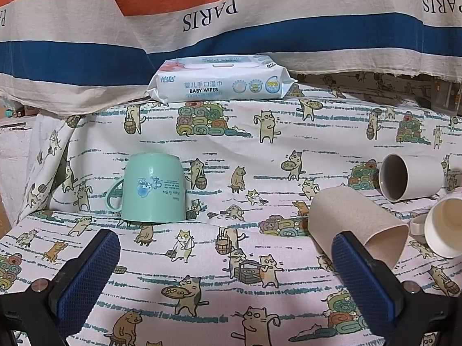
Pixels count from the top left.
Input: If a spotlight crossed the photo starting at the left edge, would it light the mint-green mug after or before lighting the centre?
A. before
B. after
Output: A. before
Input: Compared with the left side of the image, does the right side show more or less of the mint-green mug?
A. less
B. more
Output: A. less
